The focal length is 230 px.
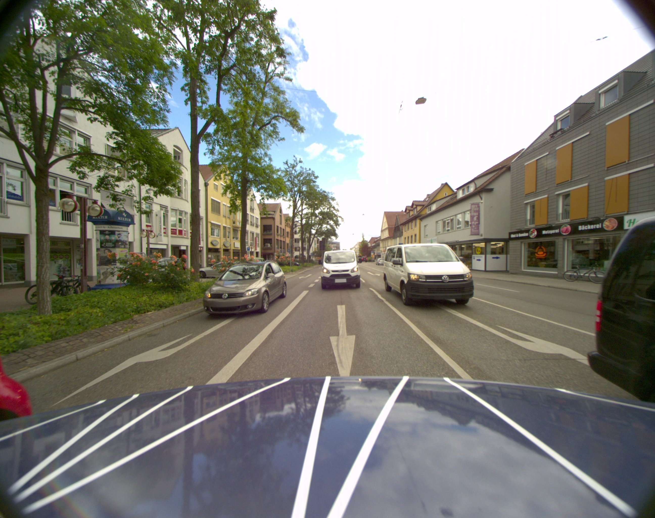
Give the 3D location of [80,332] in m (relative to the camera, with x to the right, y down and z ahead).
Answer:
(-5.19, 1.48, 4.81)

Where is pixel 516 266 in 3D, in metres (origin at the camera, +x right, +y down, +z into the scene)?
(14.67, 0.42, 17.96)

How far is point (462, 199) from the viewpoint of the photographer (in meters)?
25.6

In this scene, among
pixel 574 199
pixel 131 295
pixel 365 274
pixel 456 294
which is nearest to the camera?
pixel 456 294

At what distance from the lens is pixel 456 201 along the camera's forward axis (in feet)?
89.9

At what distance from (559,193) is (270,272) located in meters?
18.1

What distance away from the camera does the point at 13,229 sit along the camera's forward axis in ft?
40.5

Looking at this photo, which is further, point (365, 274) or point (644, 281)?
point (365, 274)

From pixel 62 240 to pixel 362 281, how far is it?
21.2m

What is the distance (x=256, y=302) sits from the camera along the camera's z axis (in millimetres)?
6465

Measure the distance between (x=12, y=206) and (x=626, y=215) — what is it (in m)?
31.2

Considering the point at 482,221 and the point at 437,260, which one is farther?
the point at 482,221

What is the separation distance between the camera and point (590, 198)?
1265 cm

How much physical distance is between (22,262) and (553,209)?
34139mm

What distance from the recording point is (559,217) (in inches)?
574

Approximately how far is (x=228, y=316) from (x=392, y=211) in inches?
2706

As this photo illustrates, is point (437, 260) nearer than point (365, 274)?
Yes

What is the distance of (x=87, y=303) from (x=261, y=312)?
471cm

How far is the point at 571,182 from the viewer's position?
13.7 meters

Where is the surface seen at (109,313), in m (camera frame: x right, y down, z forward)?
(-5.67, 1.35, 5.94)

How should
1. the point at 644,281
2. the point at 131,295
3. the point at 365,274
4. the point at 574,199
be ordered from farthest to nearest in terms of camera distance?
the point at 365,274 → the point at 574,199 → the point at 131,295 → the point at 644,281

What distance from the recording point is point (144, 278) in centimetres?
736

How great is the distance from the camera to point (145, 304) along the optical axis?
6.83 m
